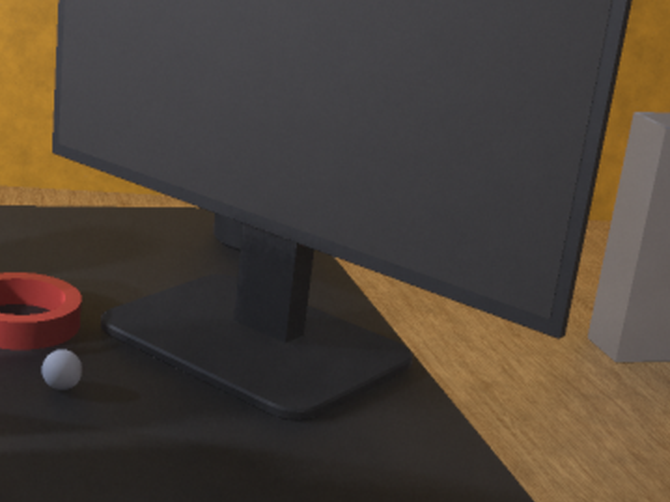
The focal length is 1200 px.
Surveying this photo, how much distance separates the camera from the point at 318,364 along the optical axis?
3.131 ft

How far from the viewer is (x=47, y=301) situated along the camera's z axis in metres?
1.005

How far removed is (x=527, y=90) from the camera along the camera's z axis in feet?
2.629

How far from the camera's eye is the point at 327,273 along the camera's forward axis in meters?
1.168

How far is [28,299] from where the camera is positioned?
3.310ft

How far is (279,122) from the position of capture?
36.42 inches

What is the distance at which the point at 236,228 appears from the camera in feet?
3.889

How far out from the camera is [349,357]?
0.975 meters
